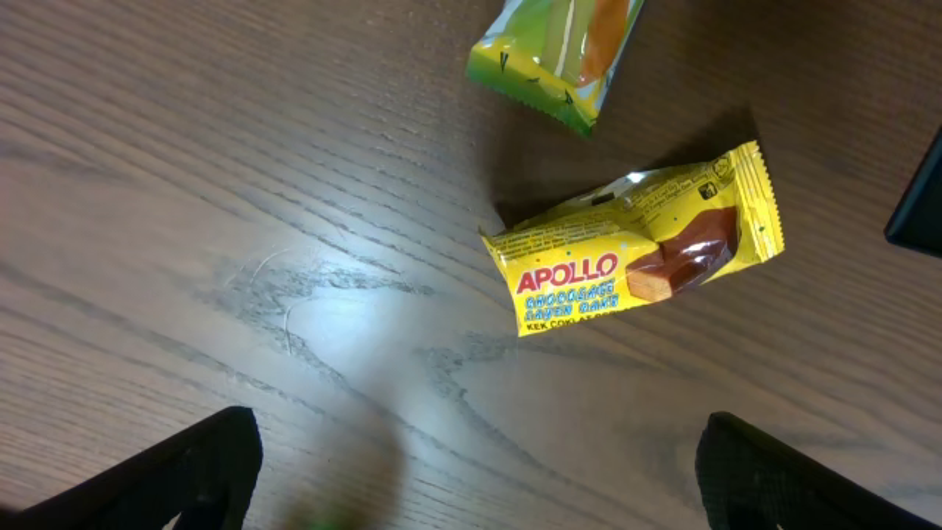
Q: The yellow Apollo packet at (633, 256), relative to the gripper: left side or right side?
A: Right
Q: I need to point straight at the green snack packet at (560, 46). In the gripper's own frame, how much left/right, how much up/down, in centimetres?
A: Right by 2.9 centimetres; up by 6.8 centimetres
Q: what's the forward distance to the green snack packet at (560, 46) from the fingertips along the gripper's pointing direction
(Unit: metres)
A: 0.107 metres
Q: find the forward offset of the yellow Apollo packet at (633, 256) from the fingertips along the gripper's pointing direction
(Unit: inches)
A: 3.7 inches
